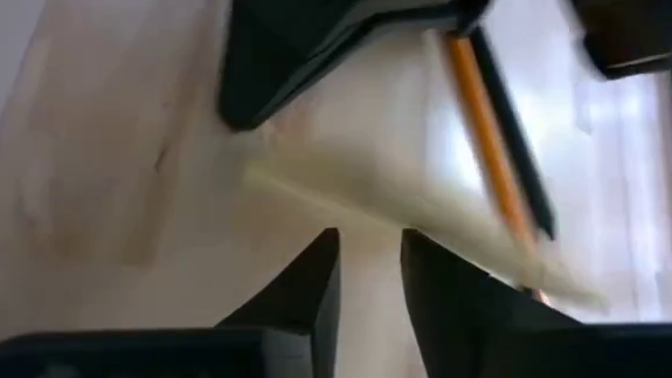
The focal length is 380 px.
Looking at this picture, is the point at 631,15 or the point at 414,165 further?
the point at 414,165

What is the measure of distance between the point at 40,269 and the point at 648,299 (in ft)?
1.16

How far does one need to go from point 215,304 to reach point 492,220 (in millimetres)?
141

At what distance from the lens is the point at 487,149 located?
20.2 centimetres

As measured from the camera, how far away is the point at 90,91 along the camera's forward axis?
4.35 inches

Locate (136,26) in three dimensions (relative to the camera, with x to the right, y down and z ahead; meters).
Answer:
(-0.063, -0.051, 0.120)

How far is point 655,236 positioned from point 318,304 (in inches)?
13.73

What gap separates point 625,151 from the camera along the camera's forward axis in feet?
0.98

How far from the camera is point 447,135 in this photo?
18.8cm

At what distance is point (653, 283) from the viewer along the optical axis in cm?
28.2

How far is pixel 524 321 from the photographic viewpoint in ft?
0.20

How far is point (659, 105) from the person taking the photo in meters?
0.36

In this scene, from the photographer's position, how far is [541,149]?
23.3 centimetres

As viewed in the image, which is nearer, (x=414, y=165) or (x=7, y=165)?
(x=7, y=165)

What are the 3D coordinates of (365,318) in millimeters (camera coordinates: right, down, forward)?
(11, 49, 145)

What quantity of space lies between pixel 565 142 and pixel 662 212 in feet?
0.49

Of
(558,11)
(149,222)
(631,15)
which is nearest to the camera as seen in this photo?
(631,15)

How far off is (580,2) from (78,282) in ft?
0.48

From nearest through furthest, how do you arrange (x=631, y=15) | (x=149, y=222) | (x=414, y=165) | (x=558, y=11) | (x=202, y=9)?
(x=631, y=15), (x=149, y=222), (x=202, y=9), (x=414, y=165), (x=558, y=11)

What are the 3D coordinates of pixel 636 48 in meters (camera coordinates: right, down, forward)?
(0.074, -0.035, 0.092)

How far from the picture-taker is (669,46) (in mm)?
89

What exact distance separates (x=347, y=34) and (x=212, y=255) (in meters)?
0.08

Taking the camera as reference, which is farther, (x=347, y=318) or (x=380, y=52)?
(x=380, y=52)
